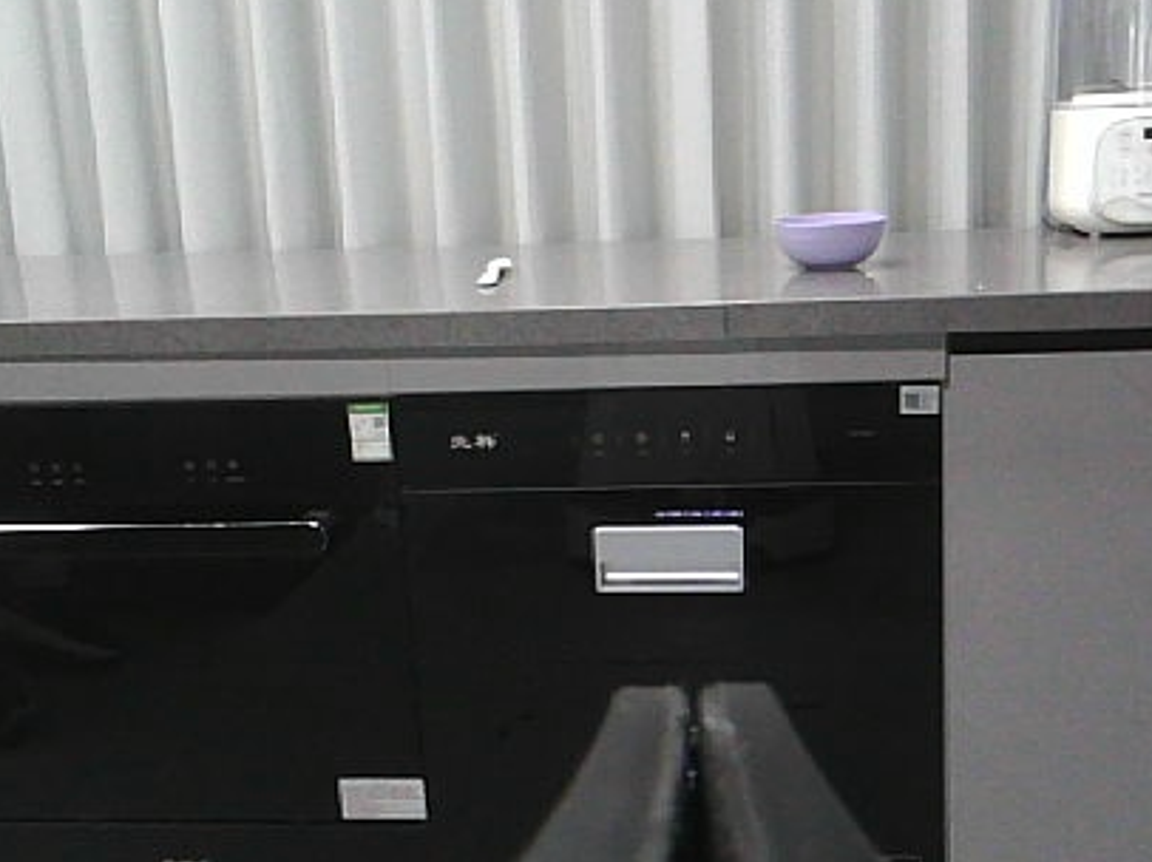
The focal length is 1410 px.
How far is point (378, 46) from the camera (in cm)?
207.7
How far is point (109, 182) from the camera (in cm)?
215.0
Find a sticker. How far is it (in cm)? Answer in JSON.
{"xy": [392, 795], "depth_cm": 163.4}
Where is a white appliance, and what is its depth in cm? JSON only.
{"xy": [1130, 163], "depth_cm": 177.5}
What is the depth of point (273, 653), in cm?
159.7
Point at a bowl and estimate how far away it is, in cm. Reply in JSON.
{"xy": [821, 239], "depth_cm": 159.8}
